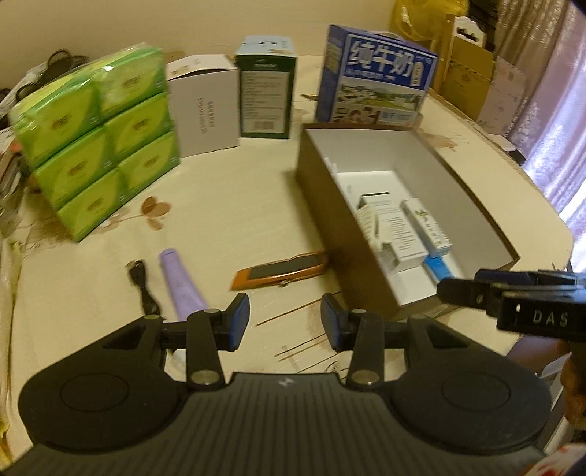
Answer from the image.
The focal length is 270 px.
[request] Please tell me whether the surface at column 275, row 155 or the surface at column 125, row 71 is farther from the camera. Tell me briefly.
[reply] The farther one is the surface at column 275, row 155.
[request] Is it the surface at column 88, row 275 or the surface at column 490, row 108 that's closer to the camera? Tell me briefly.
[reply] Should be the surface at column 88, row 275.
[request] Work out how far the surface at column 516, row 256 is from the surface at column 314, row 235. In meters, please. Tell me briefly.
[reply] Around 0.326 metres, point to point.
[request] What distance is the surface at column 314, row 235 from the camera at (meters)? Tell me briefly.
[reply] Depth: 0.434 metres.
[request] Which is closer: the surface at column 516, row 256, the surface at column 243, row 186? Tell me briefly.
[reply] It's the surface at column 516, row 256.
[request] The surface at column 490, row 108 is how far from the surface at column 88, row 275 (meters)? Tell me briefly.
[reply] My estimate is 1.511 metres.
